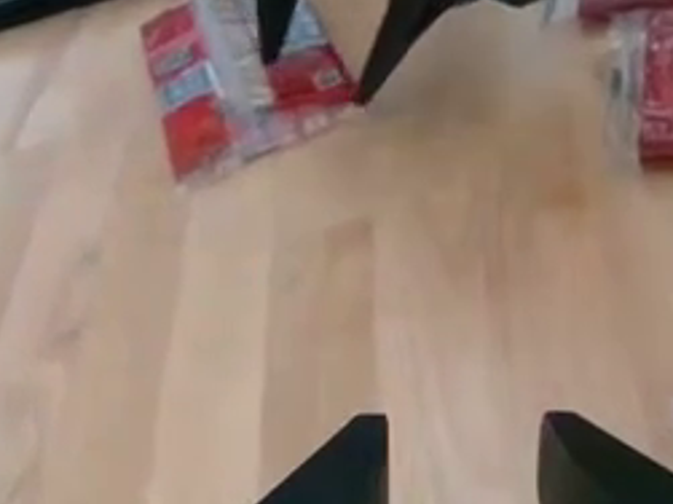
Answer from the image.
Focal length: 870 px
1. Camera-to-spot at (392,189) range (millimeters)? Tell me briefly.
The spot at (392,189) sits about 411 millimeters away.
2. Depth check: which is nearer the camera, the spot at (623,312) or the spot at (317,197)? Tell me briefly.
It looks like the spot at (623,312) is nearer.
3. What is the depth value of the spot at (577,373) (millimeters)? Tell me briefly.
The depth is 309 millimeters.
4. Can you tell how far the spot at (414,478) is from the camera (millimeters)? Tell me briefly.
The spot at (414,478) sits about 303 millimeters away.
